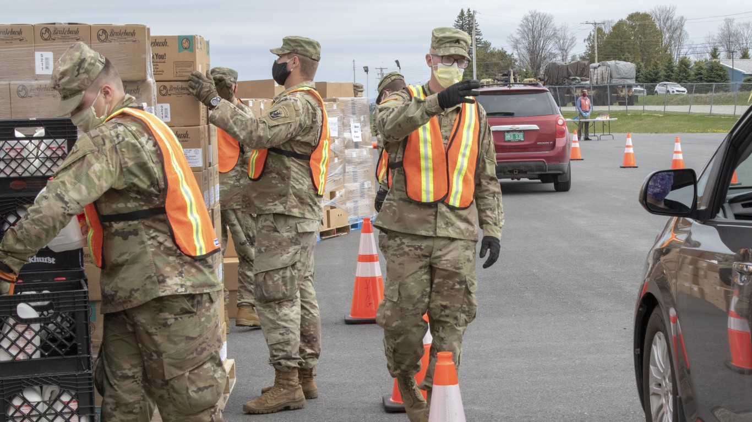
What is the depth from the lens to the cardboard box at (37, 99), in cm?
439.8
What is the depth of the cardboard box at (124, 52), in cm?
443.8
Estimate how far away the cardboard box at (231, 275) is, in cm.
777.0
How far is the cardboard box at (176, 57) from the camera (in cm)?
504.7
